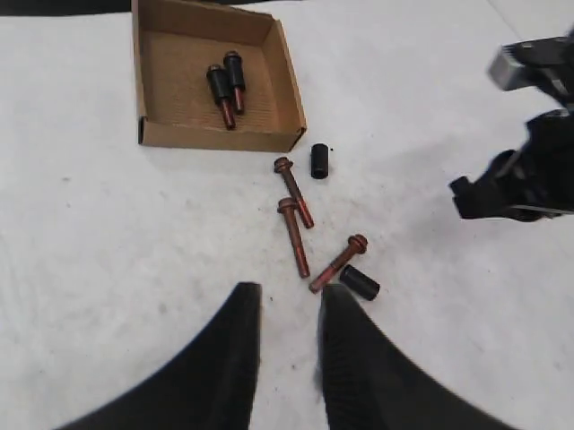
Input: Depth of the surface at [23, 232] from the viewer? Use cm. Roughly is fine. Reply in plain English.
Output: Close to 33cm.
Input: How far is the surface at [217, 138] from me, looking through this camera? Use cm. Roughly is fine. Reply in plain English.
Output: Its depth is about 41cm.
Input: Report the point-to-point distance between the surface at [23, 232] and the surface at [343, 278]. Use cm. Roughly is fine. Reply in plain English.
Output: Just about 26cm.
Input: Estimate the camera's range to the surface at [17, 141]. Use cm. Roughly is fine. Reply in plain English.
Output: The surface at [17, 141] sits about 37cm away.
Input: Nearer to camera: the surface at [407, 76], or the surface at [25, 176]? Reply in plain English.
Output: The surface at [25, 176].
